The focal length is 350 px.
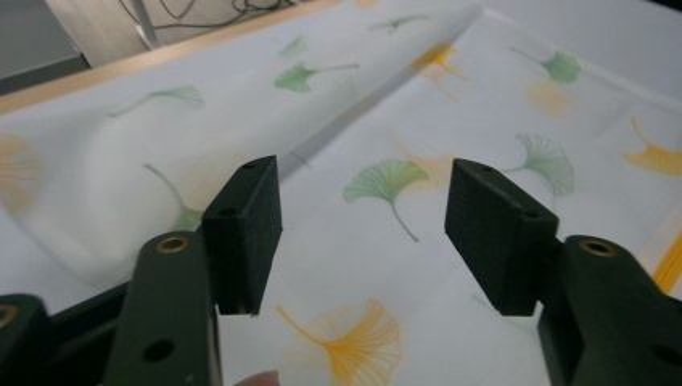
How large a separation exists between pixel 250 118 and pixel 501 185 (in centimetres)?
20.6

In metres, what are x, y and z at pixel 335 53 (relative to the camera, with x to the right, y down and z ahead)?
(-0.005, -0.129, 0.321)

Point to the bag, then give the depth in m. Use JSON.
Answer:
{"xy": [362, 103], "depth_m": 0.275}

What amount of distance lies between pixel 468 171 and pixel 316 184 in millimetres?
131

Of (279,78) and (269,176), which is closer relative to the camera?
(269,176)

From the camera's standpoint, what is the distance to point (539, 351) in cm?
16.1

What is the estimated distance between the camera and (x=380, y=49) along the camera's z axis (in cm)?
32.5

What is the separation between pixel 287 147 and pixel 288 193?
42 millimetres

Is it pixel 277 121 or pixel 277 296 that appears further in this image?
pixel 277 121

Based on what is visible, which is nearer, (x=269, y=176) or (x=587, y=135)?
(x=269, y=176)

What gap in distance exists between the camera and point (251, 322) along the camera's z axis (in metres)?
0.17

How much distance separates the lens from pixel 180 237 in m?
0.08

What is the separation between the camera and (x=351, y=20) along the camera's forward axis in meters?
0.37

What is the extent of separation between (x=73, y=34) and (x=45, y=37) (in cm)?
8.8

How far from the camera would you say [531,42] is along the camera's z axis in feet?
1.11

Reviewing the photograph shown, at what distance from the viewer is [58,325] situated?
0.210 ft

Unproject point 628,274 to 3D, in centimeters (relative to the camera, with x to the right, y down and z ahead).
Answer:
(5.6, 1.6, 6.7)

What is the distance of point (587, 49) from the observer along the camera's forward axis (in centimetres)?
33.6
